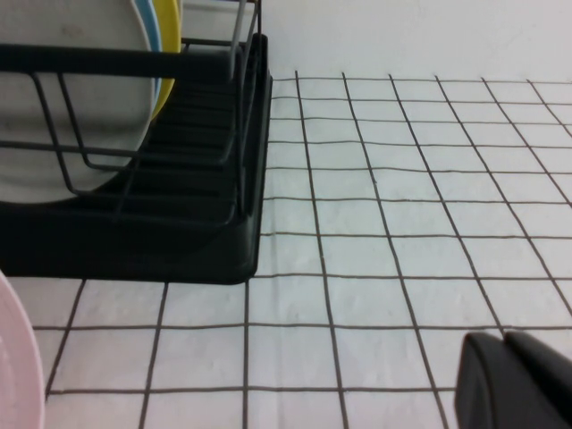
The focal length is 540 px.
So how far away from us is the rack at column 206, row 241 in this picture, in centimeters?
Roughly 33.3 cm
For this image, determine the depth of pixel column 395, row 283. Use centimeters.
Roughly 36.5 cm
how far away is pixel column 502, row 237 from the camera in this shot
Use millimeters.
Roughly 407 mm
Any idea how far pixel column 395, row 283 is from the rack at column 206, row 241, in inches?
Roughly 5.2 in
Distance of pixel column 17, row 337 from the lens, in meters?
Roughly 0.246 m
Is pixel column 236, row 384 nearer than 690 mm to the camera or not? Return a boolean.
True
